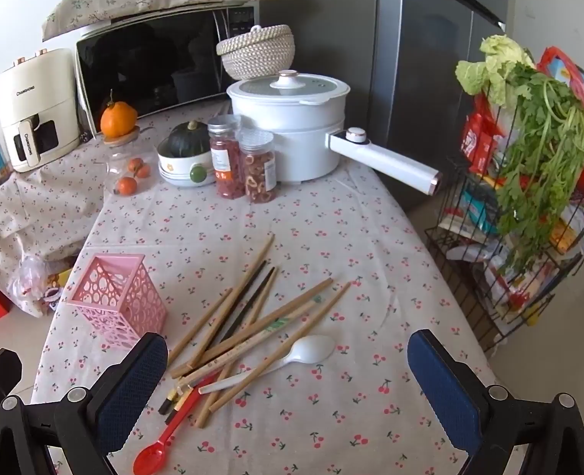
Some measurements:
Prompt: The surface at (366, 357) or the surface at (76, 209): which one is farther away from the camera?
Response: My answer is the surface at (76, 209).

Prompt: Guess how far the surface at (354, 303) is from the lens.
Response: It's about 34.8 cm away.

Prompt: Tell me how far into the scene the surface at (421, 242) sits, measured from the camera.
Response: Looks like 43.2 cm.

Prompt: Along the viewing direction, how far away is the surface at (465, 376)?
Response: It's about 7.0 cm away.

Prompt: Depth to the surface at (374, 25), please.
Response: That's 51.1 cm.

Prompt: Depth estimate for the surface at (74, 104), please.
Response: The depth is 51.2 cm.

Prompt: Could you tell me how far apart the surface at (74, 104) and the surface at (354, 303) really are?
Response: Roughly 79.6 cm.

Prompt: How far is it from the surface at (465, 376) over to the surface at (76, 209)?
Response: It's about 82.8 cm.

